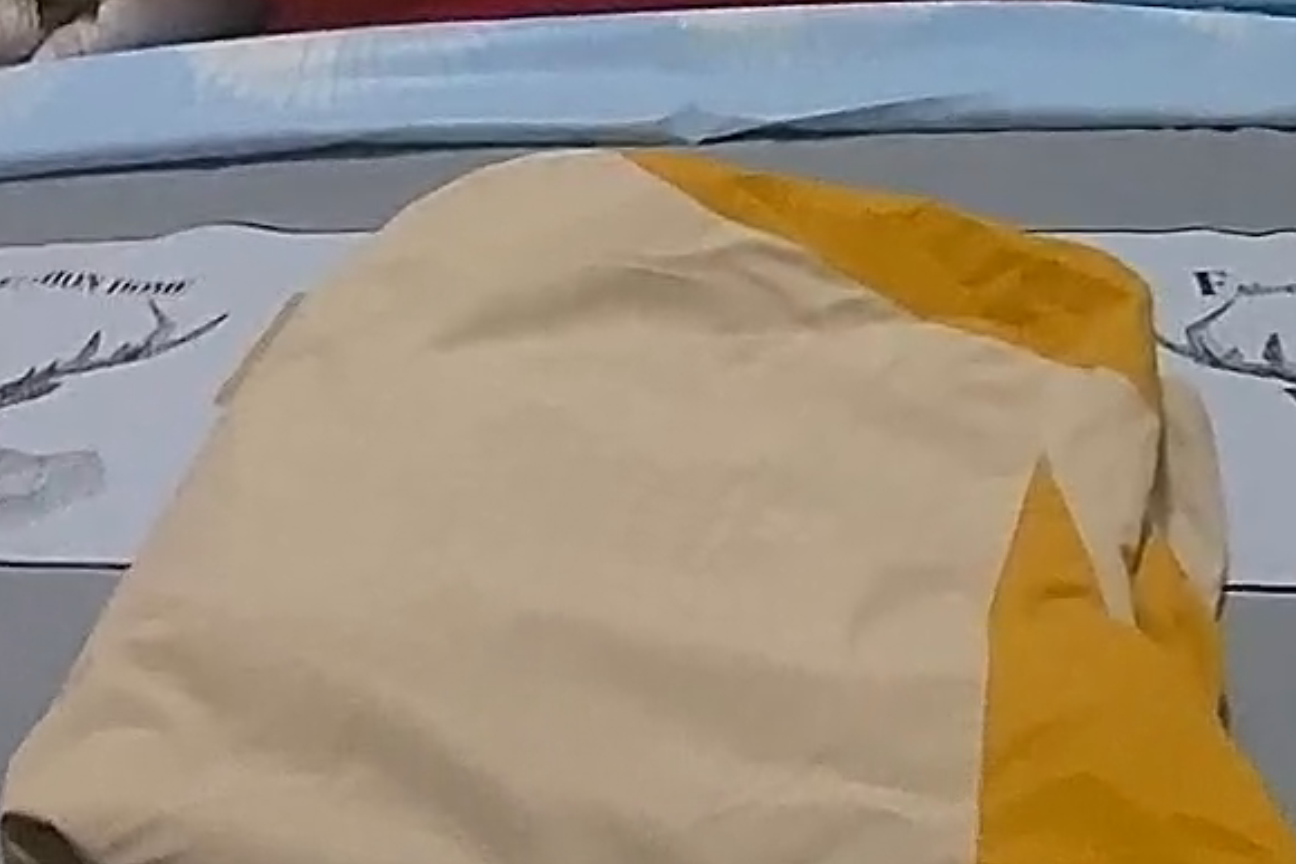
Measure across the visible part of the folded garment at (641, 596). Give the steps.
Actual size ≈ 30.6 cm
Endpoints: (124, 580), (1222, 615)
Apparent size = √((1222 - 124)² + (615 - 580)²) = 1099 px
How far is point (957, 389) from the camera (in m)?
0.531
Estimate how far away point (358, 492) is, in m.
0.441
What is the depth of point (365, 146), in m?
0.968
